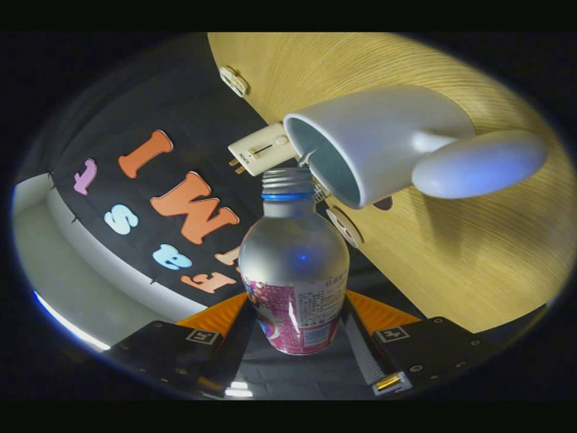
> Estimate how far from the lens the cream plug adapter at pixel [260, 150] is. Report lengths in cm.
46.5 centimetres
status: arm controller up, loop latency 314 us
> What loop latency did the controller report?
314 us
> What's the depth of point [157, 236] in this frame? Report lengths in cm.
89.3 centimetres
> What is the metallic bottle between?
the two gripper fingers
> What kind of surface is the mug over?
light wood-grain surface
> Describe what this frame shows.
A wide-angle gripper view shows a silver bottle with a pink label held near a tilted white mug, with colorful foam-style letters on a dark surface and pale plug-like items nearby.
